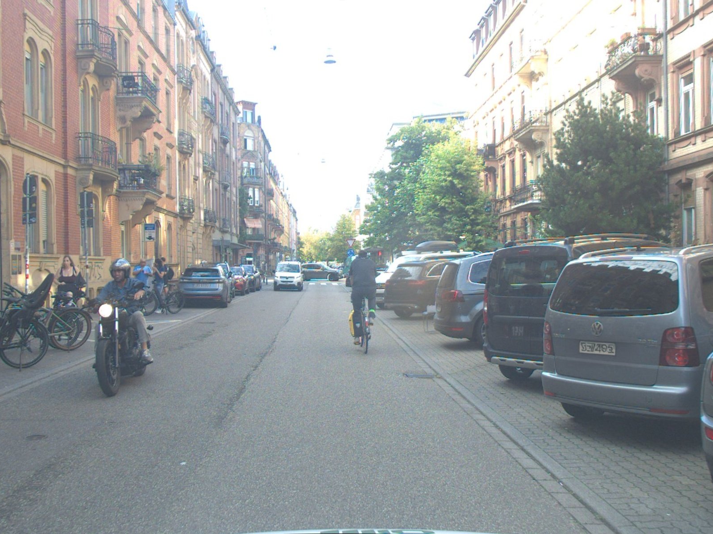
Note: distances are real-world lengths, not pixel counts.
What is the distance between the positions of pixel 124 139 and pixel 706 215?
70.4 ft

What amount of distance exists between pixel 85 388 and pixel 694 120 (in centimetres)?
2171

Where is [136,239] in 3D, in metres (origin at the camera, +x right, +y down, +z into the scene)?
(-9.35, -1.11, 30.39)

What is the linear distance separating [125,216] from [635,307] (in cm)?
2466

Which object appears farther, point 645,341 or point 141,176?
point 141,176

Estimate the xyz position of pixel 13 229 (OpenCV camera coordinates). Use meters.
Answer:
(-8.83, -0.91, 18.31)

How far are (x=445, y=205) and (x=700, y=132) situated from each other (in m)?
21.2

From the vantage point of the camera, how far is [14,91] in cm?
1843

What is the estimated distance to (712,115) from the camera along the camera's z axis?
22.6m

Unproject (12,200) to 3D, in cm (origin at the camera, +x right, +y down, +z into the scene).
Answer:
(-884, -163, 1827)

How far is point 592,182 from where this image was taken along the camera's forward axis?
895 inches

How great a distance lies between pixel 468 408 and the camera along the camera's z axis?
316 inches

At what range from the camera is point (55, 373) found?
9.97 metres

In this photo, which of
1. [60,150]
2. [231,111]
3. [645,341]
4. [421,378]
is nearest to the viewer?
[645,341]

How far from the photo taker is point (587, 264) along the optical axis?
6.81 m

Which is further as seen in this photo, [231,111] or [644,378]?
[231,111]

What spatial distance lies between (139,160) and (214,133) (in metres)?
22.1

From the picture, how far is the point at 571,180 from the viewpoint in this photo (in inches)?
937

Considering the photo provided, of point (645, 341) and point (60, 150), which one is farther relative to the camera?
point (60, 150)

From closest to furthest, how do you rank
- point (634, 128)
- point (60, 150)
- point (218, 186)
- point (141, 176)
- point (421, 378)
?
point (421, 378), point (60, 150), point (634, 128), point (141, 176), point (218, 186)

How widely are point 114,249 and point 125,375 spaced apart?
758 inches

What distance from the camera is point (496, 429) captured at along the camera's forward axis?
7100 millimetres

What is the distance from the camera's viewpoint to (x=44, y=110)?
2114 centimetres
